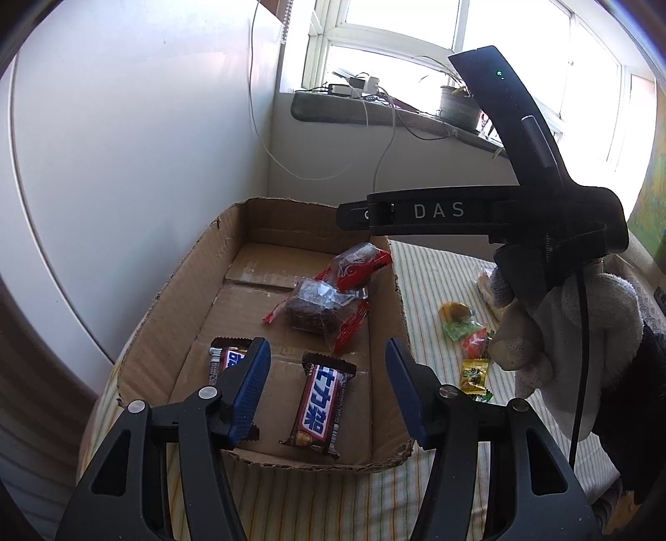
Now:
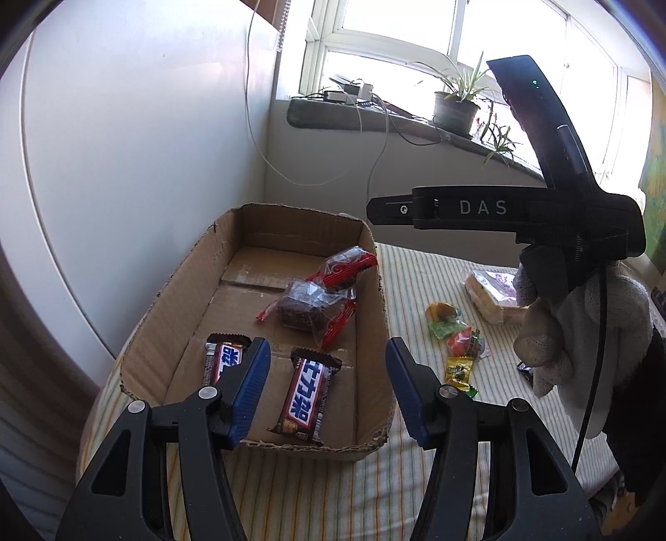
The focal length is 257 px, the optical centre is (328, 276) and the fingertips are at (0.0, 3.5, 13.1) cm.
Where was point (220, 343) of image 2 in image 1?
[226, 348]
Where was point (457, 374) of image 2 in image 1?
[473, 378]
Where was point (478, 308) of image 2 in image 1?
[491, 308]
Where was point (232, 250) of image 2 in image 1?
[237, 247]
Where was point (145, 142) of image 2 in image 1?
[143, 134]
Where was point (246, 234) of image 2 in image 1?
[251, 230]
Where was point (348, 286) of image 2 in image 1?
[361, 286]
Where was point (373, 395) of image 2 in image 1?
[391, 404]
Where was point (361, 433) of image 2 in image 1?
[379, 443]
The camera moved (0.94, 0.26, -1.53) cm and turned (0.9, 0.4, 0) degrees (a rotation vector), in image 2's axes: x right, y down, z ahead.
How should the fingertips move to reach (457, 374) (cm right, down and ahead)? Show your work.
In image 1: (473, 378)
Lens distortion: too large to triangulate
Depth ~ 21.0 cm
Right of the camera ~ 12.3 cm
Down from the camera ~ 9.4 cm
From the fingertips = (right, down, depth) - fingertips = (12.3, 9.4, 21.0) - (0.0, 3.5, 13.1) = (12.3, 5.9, 7.9) cm
Would the fingertips close on that exact spot? no
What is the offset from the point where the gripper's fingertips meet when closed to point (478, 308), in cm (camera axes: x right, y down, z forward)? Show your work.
In image 1: (491, 308)
Lens distortion: too large to triangulate
Depth ~ 29.4 cm
Right of the camera ~ 19.8 cm
Down from the camera ~ 4.3 cm
From the fingertips = (right, down, depth) - fingertips = (19.8, 4.3, 29.4) - (0.0, 3.5, 13.1) = (19.8, 0.8, 16.3) cm
Would the fingertips close on that exact spot? no
